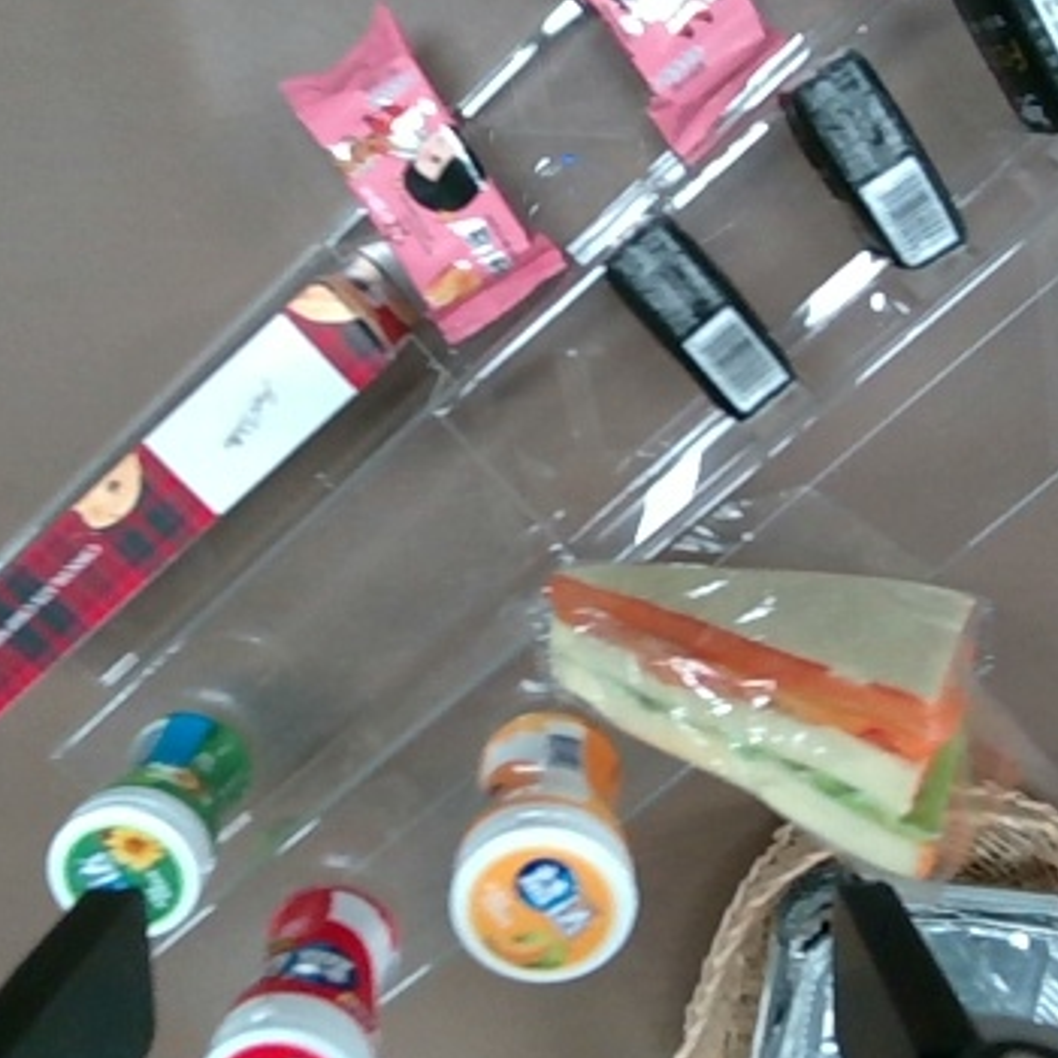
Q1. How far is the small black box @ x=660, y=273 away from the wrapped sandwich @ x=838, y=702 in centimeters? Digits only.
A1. 14.9

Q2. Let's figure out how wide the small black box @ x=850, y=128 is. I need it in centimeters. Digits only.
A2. 3.0

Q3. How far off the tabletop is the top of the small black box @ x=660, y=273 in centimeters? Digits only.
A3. 14.6

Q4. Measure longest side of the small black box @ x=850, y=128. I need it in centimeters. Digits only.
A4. 7.0

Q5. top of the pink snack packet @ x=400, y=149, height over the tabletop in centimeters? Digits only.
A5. 6.8

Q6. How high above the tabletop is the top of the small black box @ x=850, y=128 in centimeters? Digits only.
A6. 14.5

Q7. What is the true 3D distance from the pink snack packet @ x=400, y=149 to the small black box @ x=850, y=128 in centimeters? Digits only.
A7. 17.5

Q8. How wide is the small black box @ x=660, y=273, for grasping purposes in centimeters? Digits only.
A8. 2.8

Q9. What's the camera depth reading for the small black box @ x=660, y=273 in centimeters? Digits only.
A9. 38.2

